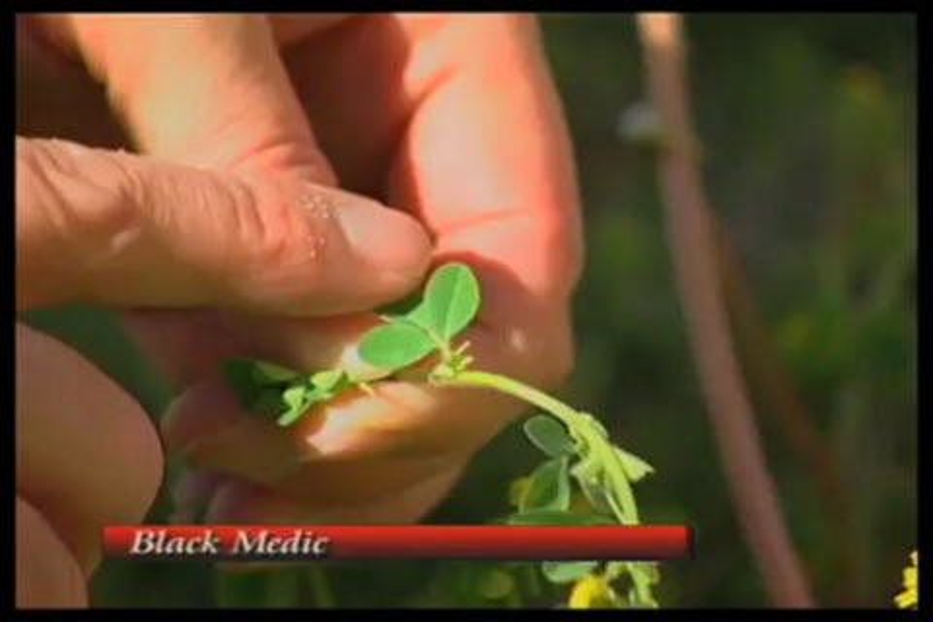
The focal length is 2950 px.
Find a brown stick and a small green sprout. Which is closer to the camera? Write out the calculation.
Brown stick: at (716, 317), depth ≈ 46.3 cm
Small green sprout: at (545, 430), depth ≈ 36.1 cm
Comparison: 36.1 < 46.3
Closer: small green sprout
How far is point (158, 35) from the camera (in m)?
0.39
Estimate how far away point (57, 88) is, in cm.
42.0
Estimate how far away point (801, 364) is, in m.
0.51
